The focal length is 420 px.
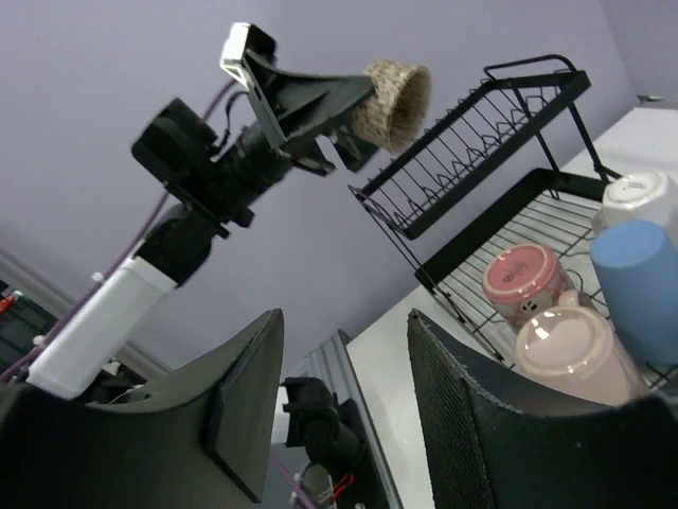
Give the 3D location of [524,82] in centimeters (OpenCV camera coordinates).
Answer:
(23.7, -23.8, 55.1)

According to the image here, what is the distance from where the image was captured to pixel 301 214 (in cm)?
74.8

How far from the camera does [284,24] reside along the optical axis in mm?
627

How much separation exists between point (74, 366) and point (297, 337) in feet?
1.544

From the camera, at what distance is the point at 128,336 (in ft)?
1.395

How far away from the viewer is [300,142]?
335mm

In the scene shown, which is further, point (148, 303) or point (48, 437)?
point (148, 303)

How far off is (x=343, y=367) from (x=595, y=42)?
2.411 ft

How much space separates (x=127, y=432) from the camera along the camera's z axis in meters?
0.048

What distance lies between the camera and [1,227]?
2.181ft

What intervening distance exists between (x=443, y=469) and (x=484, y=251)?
2.146 ft

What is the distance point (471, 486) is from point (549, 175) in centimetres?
71.2

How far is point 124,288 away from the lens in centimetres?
40.4

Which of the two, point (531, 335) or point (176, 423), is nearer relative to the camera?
point (176, 423)

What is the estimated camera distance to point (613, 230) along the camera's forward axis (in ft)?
1.268

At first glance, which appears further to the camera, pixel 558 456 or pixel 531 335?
pixel 531 335

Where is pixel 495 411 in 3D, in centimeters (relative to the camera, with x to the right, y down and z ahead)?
(2.3, 2.4, 6.6)
